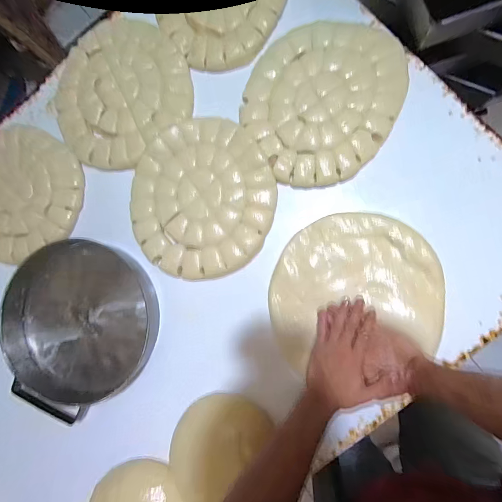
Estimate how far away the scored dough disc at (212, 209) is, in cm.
57.0
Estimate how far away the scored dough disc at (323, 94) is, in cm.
54.8
